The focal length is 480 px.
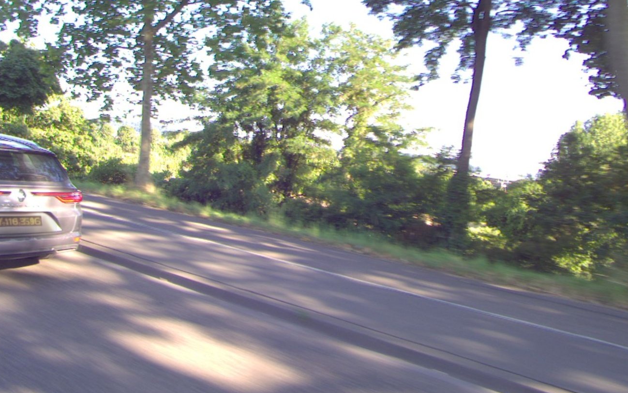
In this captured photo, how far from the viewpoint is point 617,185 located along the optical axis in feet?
46.5

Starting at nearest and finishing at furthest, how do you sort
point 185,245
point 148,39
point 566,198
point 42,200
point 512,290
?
point 42,200, point 512,290, point 185,245, point 148,39, point 566,198

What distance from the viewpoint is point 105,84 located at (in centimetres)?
1331

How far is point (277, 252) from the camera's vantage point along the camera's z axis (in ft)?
24.2

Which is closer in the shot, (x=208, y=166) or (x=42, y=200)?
(x=42, y=200)

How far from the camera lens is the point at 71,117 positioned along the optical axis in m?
31.2

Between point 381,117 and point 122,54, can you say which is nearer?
point 122,54

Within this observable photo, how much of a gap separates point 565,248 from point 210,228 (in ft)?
30.4

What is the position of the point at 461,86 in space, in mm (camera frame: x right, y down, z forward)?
(5006, -3600, 16190)

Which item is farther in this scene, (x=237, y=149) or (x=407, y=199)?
(x=237, y=149)

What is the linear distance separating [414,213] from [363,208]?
6.53ft

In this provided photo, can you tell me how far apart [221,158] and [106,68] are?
46.6 feet

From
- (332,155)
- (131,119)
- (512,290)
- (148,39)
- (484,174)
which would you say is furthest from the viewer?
(332,155)

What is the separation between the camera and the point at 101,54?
45.2 ft

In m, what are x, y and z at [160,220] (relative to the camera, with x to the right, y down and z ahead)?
(-2.91, 0.44, 9.00)

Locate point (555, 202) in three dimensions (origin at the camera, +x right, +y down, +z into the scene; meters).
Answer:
(7.87, 0.17, 15.88)

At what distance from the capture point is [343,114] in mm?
28176

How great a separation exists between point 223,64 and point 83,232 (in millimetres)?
7747

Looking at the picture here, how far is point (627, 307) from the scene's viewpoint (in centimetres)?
612

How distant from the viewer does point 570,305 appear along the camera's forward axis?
6.13 meters

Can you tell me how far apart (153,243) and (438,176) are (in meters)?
11.3

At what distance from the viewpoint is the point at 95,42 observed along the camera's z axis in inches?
532

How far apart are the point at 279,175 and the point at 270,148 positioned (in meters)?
3.04
